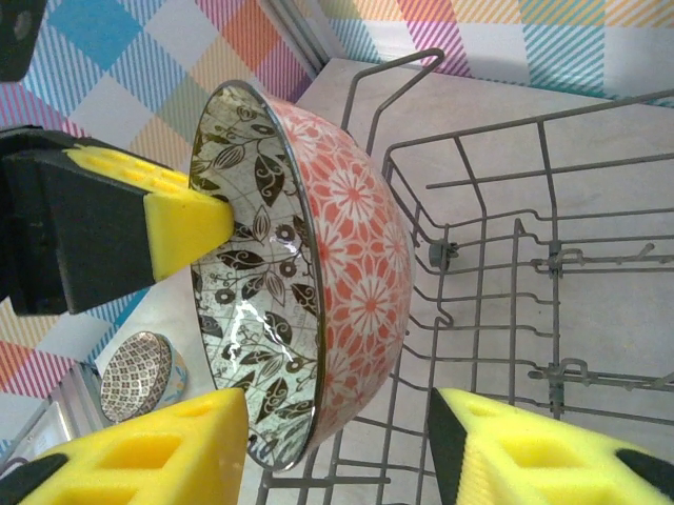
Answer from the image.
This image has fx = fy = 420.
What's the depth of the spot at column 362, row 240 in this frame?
About 10.6 centimetres

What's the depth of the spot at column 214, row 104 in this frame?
About 13.9 centimetres

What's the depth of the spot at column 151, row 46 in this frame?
About 62.2 centimetres

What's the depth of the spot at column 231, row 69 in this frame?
About 71.9 centimetres

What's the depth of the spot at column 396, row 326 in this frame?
About 11.8 centimetres

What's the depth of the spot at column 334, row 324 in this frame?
About 9.7 centimetres

